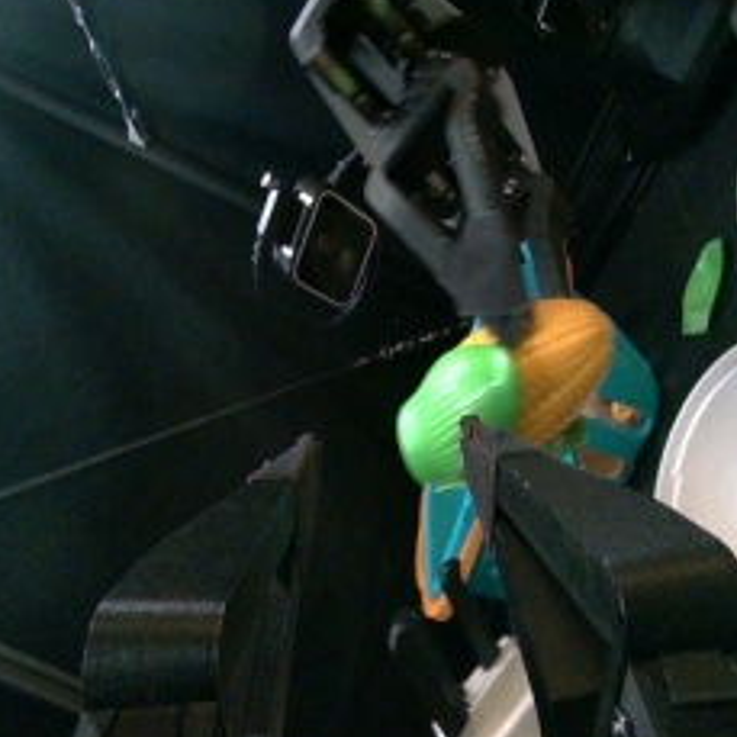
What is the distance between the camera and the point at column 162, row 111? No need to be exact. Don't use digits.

seventy-three centimetres

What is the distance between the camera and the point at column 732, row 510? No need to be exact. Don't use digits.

twenty-eight centimetres

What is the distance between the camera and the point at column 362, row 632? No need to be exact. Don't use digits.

fifty-four centimetres

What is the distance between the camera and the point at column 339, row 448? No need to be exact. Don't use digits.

sixty-four centimetres

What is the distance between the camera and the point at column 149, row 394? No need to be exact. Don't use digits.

fifty-nine centimetres

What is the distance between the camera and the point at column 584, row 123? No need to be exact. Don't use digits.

sixty-six centimetres

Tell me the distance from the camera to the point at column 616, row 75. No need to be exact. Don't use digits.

forty-seven centimetres

